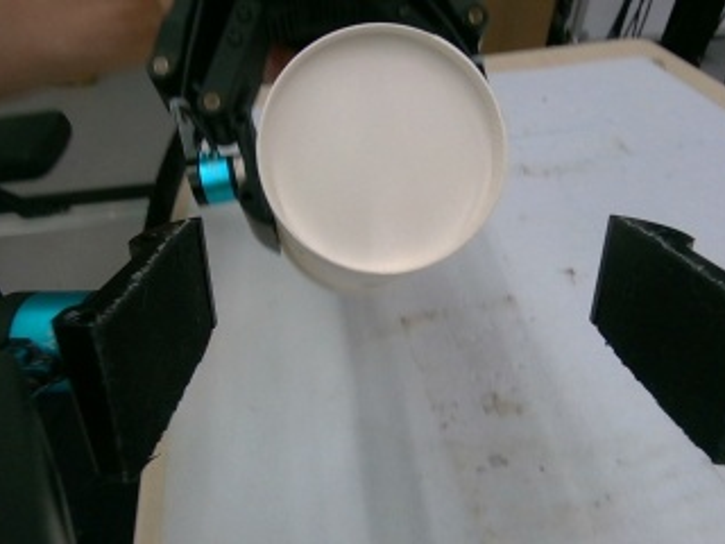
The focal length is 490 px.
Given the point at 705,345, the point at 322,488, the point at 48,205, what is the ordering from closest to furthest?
the point at 705,345 → the point at 322,488 → the point at 48,205

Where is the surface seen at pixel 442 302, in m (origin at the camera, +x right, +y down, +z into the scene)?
(0.052, 0.020, 0.316)

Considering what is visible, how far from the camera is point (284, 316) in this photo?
1.034ft

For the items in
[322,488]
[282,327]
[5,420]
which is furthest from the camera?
[282,327]

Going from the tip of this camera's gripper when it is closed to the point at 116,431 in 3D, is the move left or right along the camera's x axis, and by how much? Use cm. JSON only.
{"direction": "left", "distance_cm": 4.3}

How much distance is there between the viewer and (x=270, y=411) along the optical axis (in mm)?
269

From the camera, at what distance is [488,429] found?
0.25 m

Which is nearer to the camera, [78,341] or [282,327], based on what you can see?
[78,341]

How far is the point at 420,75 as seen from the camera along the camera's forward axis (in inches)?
6.44

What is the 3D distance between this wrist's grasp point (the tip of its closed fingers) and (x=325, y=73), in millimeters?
94

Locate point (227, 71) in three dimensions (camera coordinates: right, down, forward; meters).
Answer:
(-0.046, -0.068, 0.166)

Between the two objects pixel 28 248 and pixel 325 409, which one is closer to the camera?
pixel 325 409

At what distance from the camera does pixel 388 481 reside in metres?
0.24

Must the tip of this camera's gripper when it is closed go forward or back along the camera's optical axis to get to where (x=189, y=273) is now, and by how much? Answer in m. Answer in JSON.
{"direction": "back", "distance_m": 0.019}

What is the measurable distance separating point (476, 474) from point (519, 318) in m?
0.10

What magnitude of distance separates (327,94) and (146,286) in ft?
0.37

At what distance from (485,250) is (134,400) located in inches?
11.93

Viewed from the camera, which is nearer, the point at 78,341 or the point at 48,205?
the point at 78,341

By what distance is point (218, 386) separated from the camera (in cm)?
28.1

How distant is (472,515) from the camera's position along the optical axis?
225 millimetres

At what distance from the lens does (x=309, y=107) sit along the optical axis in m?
0.17

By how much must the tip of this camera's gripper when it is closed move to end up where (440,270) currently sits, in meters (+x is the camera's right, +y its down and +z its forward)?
(0.044, -0.007, 0.225)

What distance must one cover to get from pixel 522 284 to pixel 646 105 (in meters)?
0.29

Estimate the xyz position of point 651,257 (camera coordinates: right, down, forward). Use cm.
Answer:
(5.3, -0.3, 8.9)

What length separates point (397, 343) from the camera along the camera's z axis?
0.971 ft

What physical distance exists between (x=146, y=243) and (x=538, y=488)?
0.22 metres

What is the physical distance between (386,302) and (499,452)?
0.12 meters
